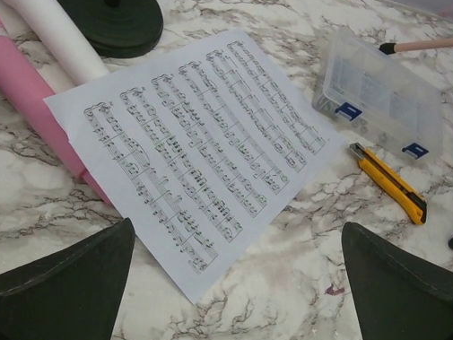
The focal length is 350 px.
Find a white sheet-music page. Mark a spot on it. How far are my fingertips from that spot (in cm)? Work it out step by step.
Where the fingertips would meet: pixel (237, 230), depth ≈ 14.9 cm
White sheet-music page: pixel (196, 145), depth ≈ 36.3 cm
Forward = object depth − fingertip depth = 36.3 − 14.9 = 21.4 cm
Right of the fingertips ≈ -5.1 cm
Down from the fingertips ≈ -6.0 cm
Total distance = √(forward² + right² + down²) = √(21.4² + (-5.1)² + (-6.0)²) = 22.8 cm
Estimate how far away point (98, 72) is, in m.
0.323
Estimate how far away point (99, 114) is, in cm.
29.9
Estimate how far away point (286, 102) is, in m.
0.456
